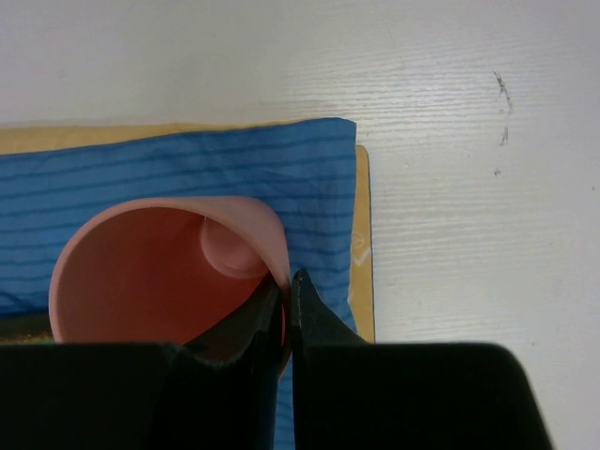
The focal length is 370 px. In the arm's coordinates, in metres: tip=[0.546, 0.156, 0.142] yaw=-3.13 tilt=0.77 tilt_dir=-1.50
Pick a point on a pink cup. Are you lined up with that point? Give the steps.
Pink cup: at (159, 272)
Spot straight below the gripper: (303, 242)
Offset right in the picture ≈ -0.065 m
Offset up in the picture ≈ -0.003 m
Picture right, in the arm's axes = (cos(yaw), sin(yaw)) = (cos(-3.13), sin(-3.13)) = (-1.000, -0.012)
Picture up, in the arm's axes = (-sin(yaw), cos(yaw)) = (0.012, -1.000)
Move = offset right · picture right + offset up · picture up = -0.065 · (-1.000, -0.012) + (-0.003) · (0.012, -1.000) = (0.065, 0.004) m
Goal = tip + move = (0.546, 0.156) + (0.065, 0.004) = (0.611, 0.160) m
Length of the move = √(0.065² + 0.004²) = 0.065 m
Lined up (within 0.02 m)? 0.065 ≥ 0.02, so no
